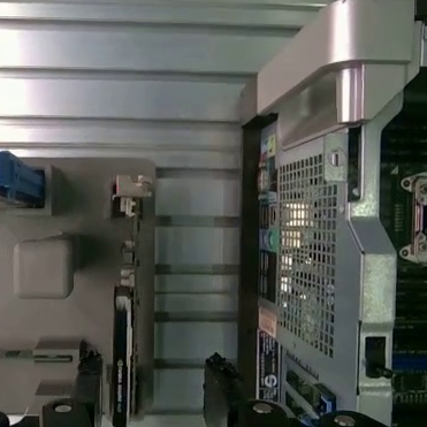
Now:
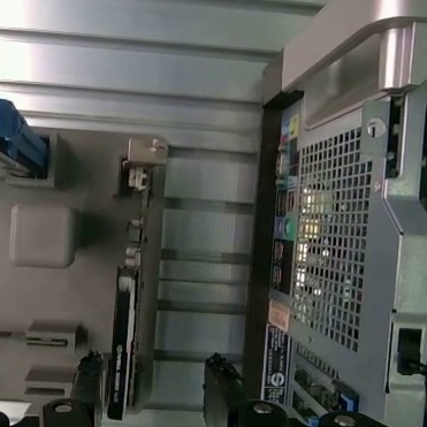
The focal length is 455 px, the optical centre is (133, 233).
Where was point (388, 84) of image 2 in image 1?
[345, 118]
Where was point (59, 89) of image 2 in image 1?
[52, 120]
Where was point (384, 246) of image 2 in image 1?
[350, 263]
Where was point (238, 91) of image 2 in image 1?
[219, 112]
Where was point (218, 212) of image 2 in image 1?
[207, 226]
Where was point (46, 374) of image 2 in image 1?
[54, 388]
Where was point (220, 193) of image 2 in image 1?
[208, 209]
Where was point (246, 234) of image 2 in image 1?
[234, 245]
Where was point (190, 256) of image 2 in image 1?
[183, 269]
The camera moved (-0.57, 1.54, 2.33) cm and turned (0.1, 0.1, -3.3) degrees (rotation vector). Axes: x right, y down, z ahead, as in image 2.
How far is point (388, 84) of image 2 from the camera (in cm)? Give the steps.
In image 1: (345, 118)
Lens distortion: small
Without the rotation = (345, 118) rotated by (-0.1, -0.1, 3.3) degrees = (350, 131)
Disparity in y = 131 - 84 = 47 px
Pixels from centre = 131 - 233 = -102 px
Depth = (focal length * move down - pixels from centre * move ahead) / disparity = (455 * 1.54 - (-102) * 2.33) / 47 = (700.7 - (-237.66)) / 47 = 938.36 / 47 = 20.0 cm
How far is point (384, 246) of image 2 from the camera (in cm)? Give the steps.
In image 1: (350, 263)
Lens distortion: small
Without the rotation = (350, 263) rotated by (-0.1, -0.1, 3.3) degrees = (347, 276)
Disparity in x = 347 - 384 = -37 px
Pixels from centre = 347 - 133 = 214 px
Depth = (focal length * move right - pixels from centre * move ahead) / disparity = (455 * (-0.57) - 214 * 2.33) / (-37) = (-259.35 - 498.62) / (-37) = -757.97 / (-37) = 20.5 cm
